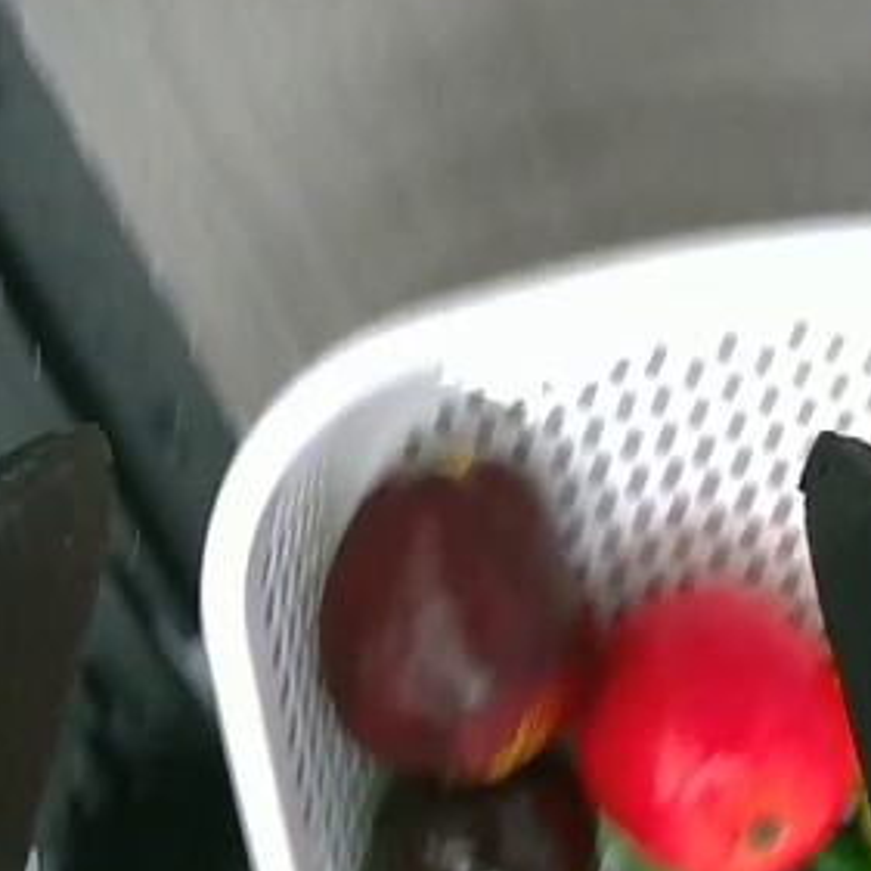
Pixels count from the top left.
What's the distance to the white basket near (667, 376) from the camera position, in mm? approximately 359 millimetres
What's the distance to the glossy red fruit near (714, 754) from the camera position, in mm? approximately 308 millimetres
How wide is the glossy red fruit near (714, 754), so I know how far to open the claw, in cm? approximately 7.6 centimetres
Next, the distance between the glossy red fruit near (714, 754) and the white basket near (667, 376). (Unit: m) approximately 0.106 metres
